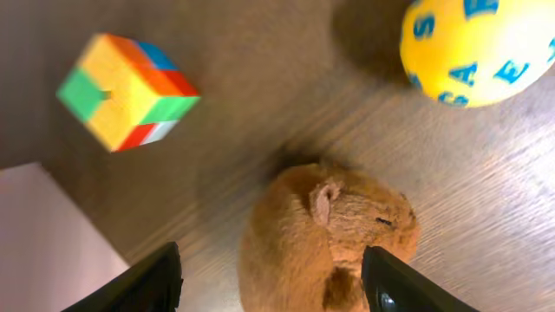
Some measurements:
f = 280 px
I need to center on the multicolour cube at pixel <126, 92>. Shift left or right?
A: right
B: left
B: left
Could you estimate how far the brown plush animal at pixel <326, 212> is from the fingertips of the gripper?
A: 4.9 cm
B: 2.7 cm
A: 4.9 cm
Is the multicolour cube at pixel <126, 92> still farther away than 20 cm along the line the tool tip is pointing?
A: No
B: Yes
A: No
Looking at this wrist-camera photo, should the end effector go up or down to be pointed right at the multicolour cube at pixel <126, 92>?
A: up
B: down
A: up
